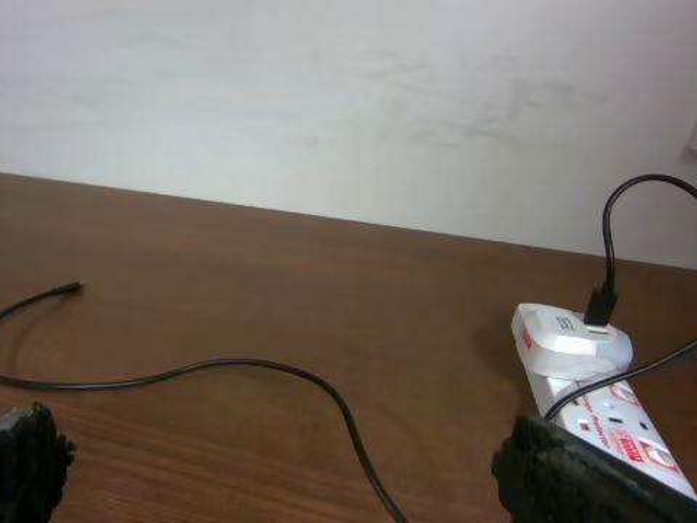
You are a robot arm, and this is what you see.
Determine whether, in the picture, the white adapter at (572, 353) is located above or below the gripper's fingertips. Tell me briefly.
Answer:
In the picture, the white adapter at (572, 353) is above the gripper's fingertips.
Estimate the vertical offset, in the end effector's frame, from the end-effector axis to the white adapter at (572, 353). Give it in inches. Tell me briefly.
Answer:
Move the gripper 4.9 inches down.
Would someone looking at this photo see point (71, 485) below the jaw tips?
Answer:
Yes.
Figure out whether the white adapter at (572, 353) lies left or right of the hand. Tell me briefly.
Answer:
Looks like right.
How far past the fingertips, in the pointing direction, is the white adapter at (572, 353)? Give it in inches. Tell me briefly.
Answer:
7.8 inches along the approach axis.
